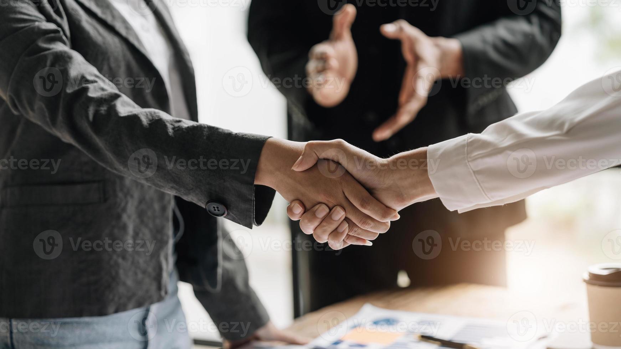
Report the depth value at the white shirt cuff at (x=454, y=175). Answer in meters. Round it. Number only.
0.90
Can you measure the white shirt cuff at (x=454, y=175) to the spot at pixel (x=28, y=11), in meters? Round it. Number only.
0.60
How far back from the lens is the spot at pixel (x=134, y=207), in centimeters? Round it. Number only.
99
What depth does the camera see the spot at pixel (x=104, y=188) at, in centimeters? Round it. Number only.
96
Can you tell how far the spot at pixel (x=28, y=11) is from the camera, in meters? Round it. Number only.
0.92
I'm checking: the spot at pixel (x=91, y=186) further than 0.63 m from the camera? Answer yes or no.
Yes.
